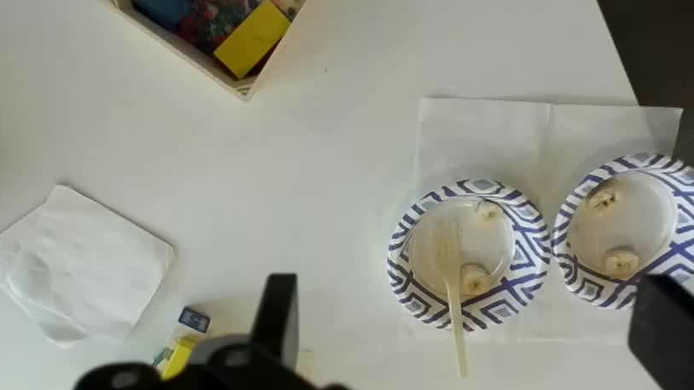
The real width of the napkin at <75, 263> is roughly 0.145 metres.
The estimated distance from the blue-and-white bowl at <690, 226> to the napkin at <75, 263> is 0.581 metres.
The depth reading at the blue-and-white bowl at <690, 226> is 0.584 metres.
